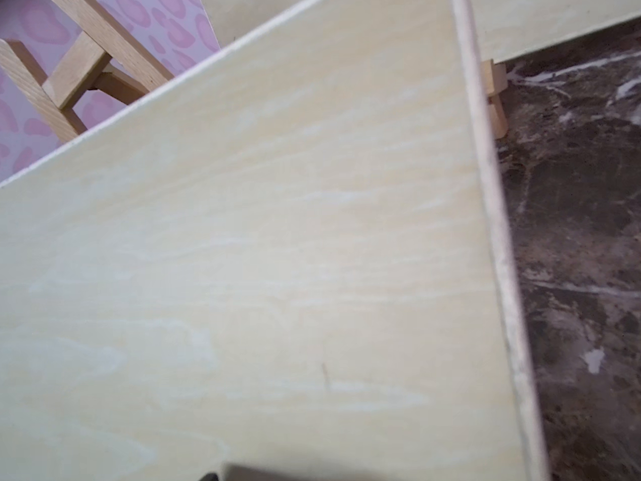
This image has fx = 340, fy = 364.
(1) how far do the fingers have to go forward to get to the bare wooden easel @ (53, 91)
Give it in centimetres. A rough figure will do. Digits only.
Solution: 23
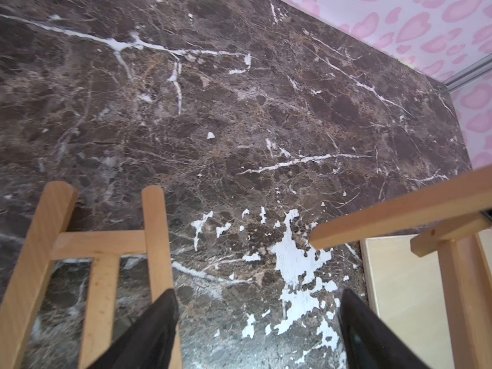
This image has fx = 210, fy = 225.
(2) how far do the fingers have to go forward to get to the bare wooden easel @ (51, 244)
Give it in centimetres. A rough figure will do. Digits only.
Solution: 6
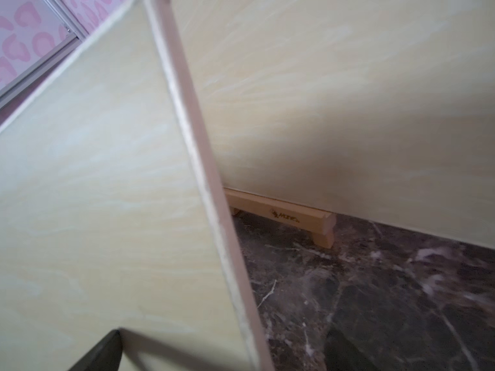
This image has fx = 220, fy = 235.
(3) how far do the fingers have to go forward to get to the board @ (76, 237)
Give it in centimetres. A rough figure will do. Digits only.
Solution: 1
